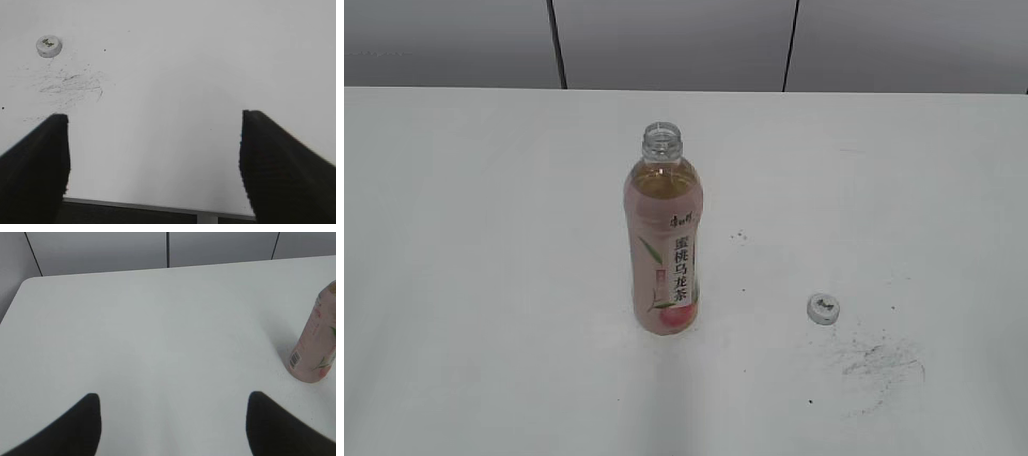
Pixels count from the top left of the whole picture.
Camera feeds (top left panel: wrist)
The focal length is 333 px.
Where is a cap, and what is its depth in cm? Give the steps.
Pixel: (48, 45)
Edges: (37, 49), (61, 43)
Apparent span = sqrt((61 - 37)**2 + (49 - 43)**2) = 25 px
Actual span ~ 3.0 cm
Distance = focal length * actual span / apparent span = 333 * 3.0 / 25 = 40.0 cm
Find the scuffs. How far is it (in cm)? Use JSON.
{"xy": [67, 83], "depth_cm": 40.5}
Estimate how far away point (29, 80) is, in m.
0.41
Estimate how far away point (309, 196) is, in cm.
7.3
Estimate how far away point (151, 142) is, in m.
0.36
